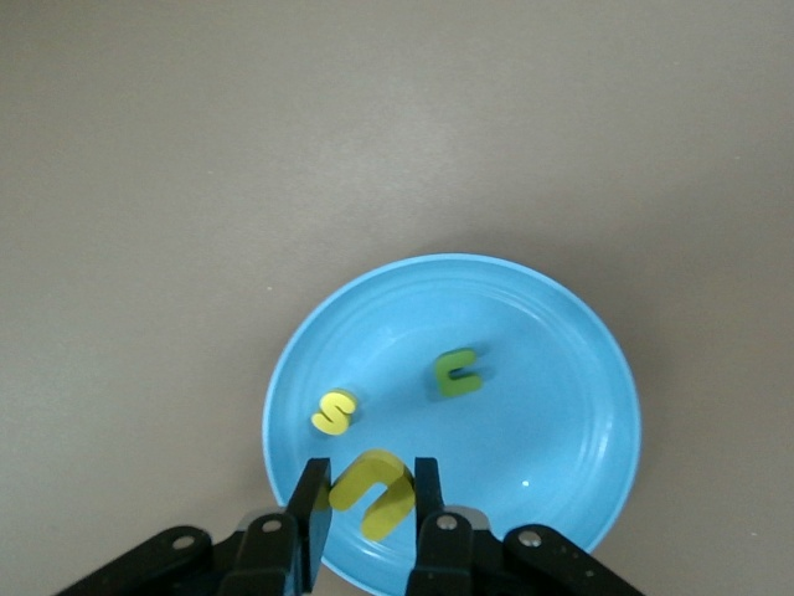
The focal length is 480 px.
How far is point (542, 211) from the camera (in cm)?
25.7
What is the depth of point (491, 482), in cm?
27.1
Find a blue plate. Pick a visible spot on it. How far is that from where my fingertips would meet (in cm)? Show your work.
Where the fingertips would meet: at (370, 485), depth ≈ 16.4 cm
Blue plate: at (539, 447), depth ≈ 26.8 cm
Ahead = object depth - fingertip depth = 26.8 - 16.4 = 10.4 cm
Right of the fingertips ≈ 8.7 cm
Down from the fingertips ≈ 1.8 cm
Straight-line distance = √(ahead² + right² + down²) = √(10.4² + 8.7² + 1.8²) = 13.7 cm
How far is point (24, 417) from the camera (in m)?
0.277
